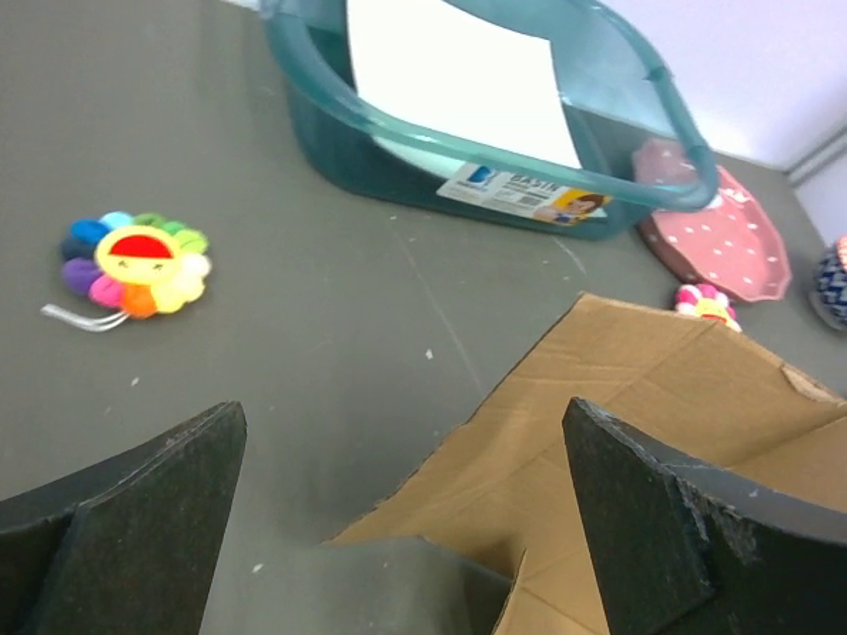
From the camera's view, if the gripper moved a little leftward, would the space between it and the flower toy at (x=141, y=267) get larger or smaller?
smaller

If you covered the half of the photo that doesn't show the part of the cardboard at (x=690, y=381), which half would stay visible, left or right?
right

